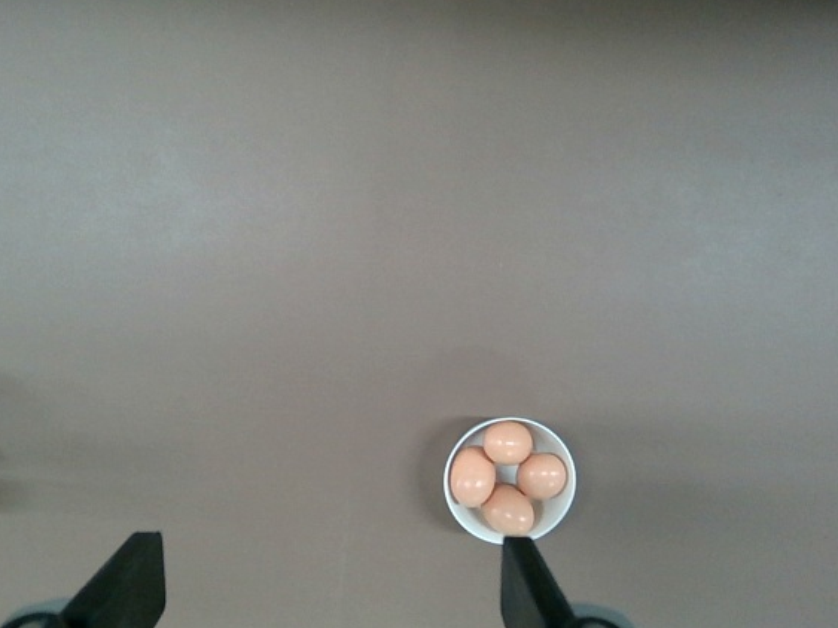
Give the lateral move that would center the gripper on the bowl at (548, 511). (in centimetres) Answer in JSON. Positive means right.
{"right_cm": 17.3}
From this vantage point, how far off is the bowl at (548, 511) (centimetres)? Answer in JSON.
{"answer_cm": 52.8}
